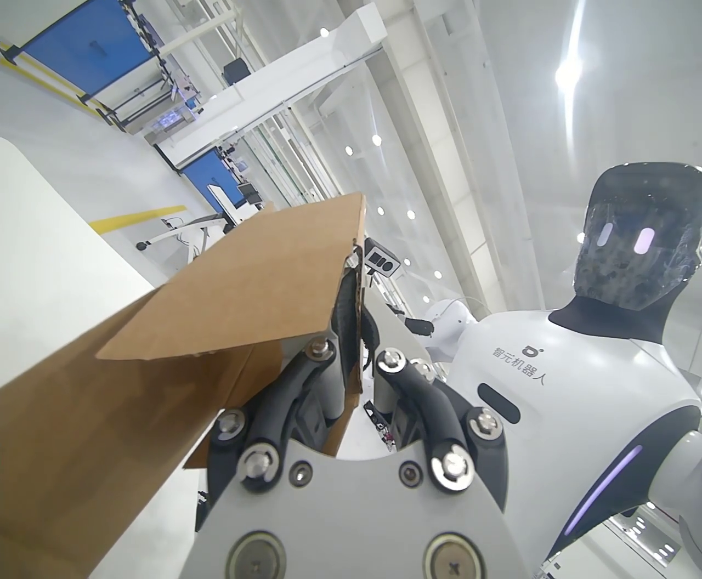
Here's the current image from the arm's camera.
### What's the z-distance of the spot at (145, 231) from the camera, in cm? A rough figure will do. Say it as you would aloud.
two hundred thirty-six centimetres

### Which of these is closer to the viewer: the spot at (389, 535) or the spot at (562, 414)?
the spot at (389, 535)

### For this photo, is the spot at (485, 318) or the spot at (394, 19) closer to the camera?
the spot at (485, 318)

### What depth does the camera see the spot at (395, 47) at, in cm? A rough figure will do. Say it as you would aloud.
three hundred fifty-five centimetres

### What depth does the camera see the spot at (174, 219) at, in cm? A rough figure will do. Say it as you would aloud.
three hundred twenty-two centimetres

